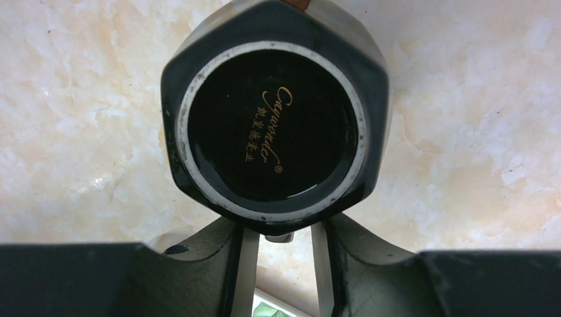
1. Estimate the camera's range to the surface at (x=432, y=136).
(A) 0.182 m
(B) 0.129 m
(A) 0.182 m
2. From where this photo was taken, how far away is the surface at (x=227, y=22)?
(A) 0.348 m
(B) 0.158 m
(C) 0.072 m
(C) 0.072 m
3. the camera and the surface at (x=117, y=207) more than 0.1 m apart?
(A) No
(B) Yes
(B) Yes
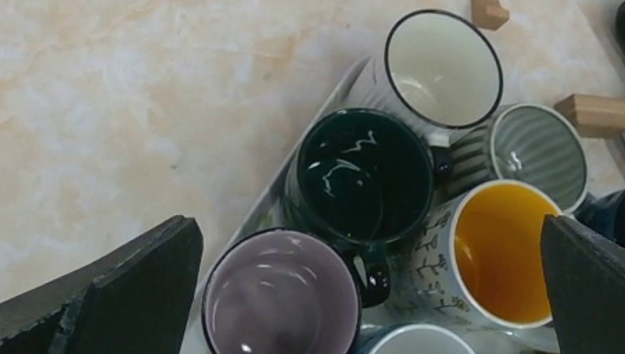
4. Estimate the camera's range to the surface at (x=482, y=79).
(A) 0.416 m
(B) 0.645 m
(A) 0.416 m
5. From where this photo was taken, how far away is the surface at (x=265, y=311)?
(A) 0.414 m
(B) 0.888 m
(A) 0.414 m
6. the camera and the surface at (x=444, y=95) more than 1 m apart?
(A) No
(B) Yes
(A) No
